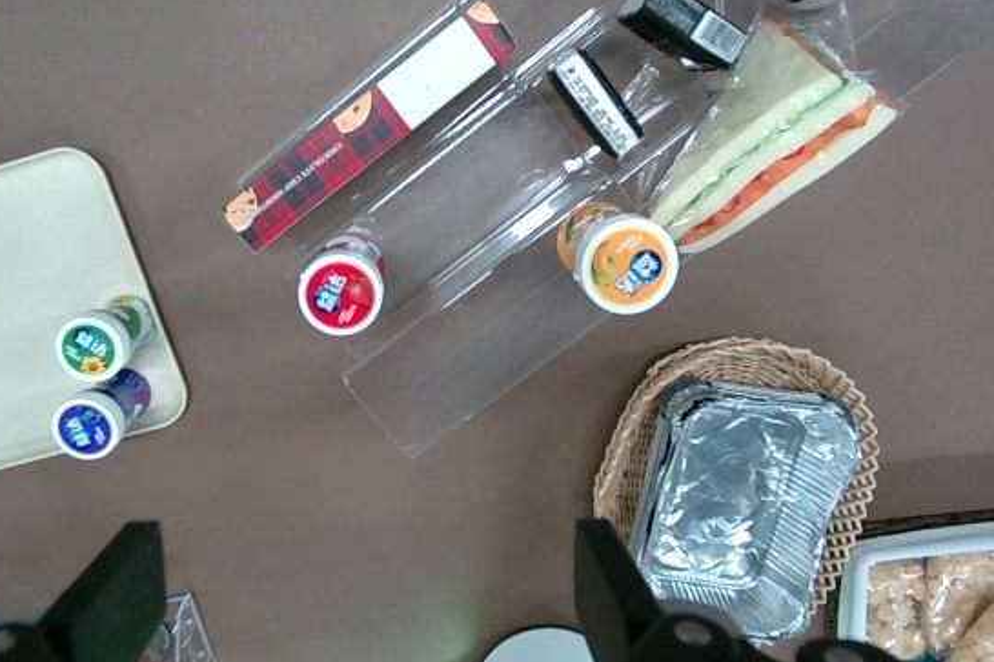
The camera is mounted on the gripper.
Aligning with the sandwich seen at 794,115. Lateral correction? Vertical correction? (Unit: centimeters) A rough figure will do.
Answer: Right by 20 cm / up by 11 cm
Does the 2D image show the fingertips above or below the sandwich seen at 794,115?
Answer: Below
